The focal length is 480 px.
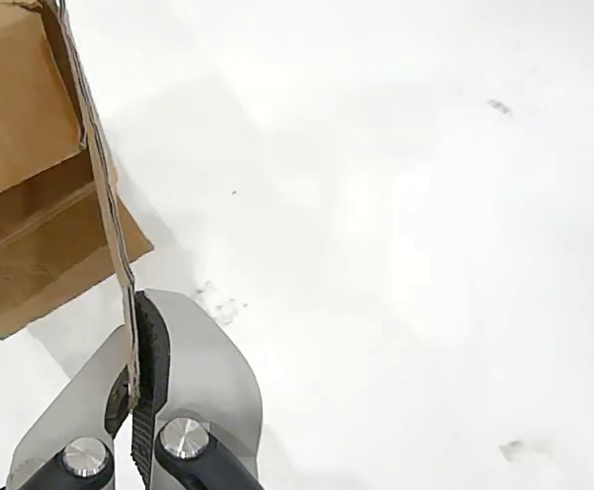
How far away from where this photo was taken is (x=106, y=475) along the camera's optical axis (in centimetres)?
7.1

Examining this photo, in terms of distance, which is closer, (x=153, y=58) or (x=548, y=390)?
(x=548, y=390)

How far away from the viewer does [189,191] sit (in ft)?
0.797

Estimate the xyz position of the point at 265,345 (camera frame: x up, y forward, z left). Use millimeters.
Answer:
(-46, 219, 16)

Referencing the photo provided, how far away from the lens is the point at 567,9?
0.299m

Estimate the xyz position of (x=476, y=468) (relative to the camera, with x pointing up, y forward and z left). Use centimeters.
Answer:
(-9.3, 21.1, -7.4)

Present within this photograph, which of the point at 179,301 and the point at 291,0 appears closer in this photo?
the point at 179,301

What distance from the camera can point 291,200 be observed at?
247 millimetres

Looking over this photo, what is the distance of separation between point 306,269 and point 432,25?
151 mm

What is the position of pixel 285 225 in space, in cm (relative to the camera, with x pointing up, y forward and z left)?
(0.8, 24.1, 0.8)

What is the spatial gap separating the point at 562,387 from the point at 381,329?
7.8 cm

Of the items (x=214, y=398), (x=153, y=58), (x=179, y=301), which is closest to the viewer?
(x=214, y=398)

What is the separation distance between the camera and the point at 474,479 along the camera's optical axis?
8.25 inches

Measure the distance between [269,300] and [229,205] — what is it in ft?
0.171

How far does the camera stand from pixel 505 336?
23.3 centimetres

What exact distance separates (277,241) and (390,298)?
0.190 ft

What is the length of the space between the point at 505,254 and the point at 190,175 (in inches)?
5.98

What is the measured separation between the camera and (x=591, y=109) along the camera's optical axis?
0.278 metres

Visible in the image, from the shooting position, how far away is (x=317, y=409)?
0.695 feet

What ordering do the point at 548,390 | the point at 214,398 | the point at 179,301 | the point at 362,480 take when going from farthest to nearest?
the point at 548,390, the point at 362,480, the point at 179,301, the point at 214,398

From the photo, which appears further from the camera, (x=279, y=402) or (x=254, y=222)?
(x=254, y=222)

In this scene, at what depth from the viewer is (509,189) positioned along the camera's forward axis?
0.848ft

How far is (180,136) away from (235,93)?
0.124 ft
